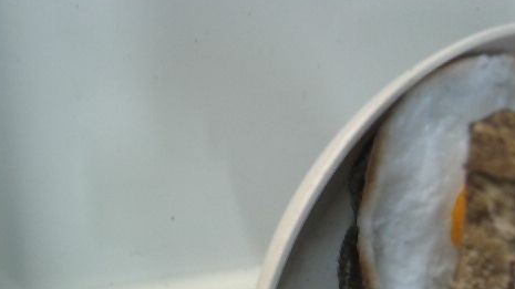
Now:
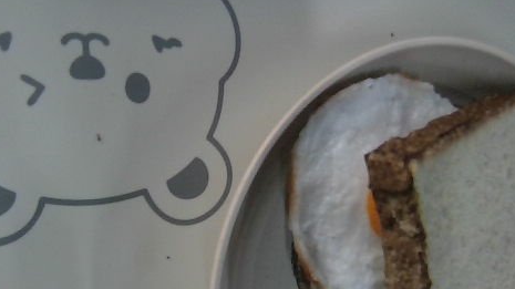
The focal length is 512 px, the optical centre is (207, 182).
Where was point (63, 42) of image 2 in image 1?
out of view
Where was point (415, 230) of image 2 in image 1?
moved
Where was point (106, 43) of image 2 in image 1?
out of view
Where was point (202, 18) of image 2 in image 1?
out of view
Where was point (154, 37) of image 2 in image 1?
out of view
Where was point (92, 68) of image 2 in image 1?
out of view
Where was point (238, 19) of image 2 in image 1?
out of view
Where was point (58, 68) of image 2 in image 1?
out of view
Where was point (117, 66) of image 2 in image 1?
out of view
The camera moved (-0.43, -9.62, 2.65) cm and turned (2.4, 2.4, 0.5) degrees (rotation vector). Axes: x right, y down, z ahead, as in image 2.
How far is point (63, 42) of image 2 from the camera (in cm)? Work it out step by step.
Same point in image 1: out of view, so can't triangulate
Estimated depth ≈ 18.1 cm
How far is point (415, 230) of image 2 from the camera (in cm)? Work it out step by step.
Same point in image 1: it moved, so can't triangulate
Estimated depth ≈ 18.1 cm
